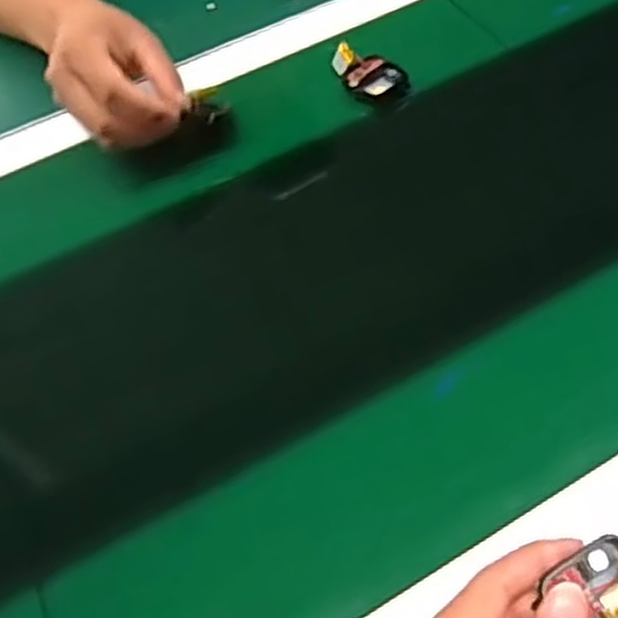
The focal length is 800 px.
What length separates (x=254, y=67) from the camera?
0.598m

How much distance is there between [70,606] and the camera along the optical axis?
0.407m

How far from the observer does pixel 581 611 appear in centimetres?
29.5

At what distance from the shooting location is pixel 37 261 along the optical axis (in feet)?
1.876

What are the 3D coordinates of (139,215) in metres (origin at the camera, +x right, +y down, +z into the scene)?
(-0.114, -0.067, 0.584)

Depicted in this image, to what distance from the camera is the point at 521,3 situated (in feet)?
2.015

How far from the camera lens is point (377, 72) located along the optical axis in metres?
0.578

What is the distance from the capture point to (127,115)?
537mm

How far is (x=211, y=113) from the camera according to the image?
562mm

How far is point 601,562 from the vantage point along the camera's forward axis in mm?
313
